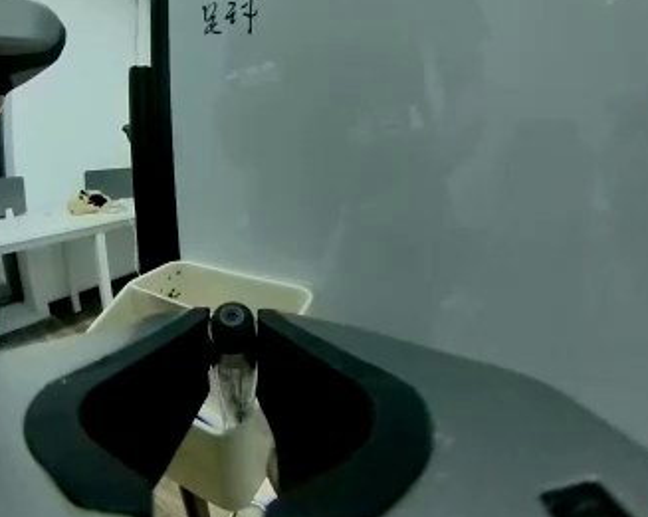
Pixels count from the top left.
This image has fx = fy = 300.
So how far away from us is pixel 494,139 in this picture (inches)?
Somewhere near 5.9 inches.
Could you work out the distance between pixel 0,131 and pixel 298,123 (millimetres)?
Approximately 2335 millimetres.
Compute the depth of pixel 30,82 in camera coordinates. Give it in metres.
It's roughly 1.087 metres from the lens.
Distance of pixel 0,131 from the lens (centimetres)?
The depth is 109.5 centimetres.
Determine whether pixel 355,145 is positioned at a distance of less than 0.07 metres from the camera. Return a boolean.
False
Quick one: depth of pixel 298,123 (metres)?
0.170 metres or so.
